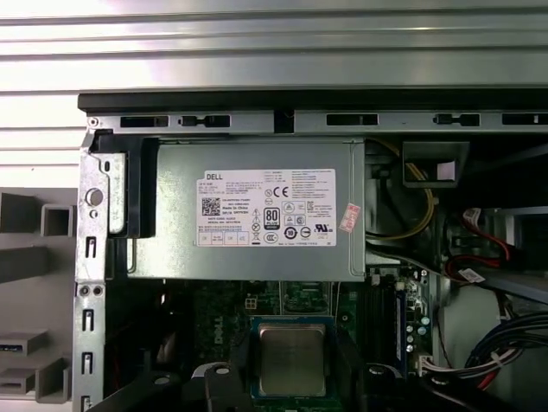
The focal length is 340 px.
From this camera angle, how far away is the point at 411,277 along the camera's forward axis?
323mm

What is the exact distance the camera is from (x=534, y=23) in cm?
34.9

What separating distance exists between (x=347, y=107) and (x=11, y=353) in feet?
1.235

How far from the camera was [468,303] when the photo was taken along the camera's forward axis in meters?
0.331

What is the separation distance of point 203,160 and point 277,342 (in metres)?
0.105

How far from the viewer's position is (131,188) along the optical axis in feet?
0.603

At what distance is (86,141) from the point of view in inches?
7.31

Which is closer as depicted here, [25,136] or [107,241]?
[107,241]

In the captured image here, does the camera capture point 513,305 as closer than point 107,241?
No

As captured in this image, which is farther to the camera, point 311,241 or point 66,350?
point 66,350

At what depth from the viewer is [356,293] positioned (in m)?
0.325

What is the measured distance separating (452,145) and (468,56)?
224 mm

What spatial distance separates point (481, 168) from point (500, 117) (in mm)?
105

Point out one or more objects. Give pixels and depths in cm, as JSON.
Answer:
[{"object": "grey power supply", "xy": [256, 210], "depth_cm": 19.1}, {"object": "cpu", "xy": [293, 357], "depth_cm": 14.9}]

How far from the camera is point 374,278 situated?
0.310m

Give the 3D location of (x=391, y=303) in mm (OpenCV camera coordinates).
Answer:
(109, 90, 313)

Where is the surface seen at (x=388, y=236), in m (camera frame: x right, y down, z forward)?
(0.098, 0.026, 0.293)

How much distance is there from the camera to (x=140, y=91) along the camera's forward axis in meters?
0.183
